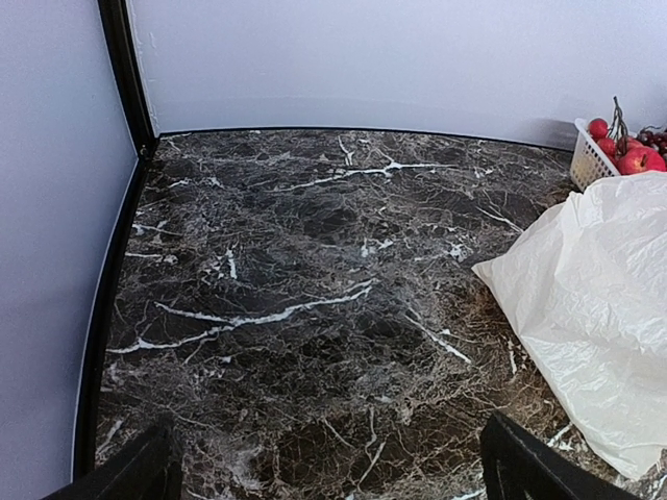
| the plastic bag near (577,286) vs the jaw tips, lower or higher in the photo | higher |
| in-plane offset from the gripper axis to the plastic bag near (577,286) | right: 213mm, down: 43mm |
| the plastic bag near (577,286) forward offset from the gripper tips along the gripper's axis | 157mm |
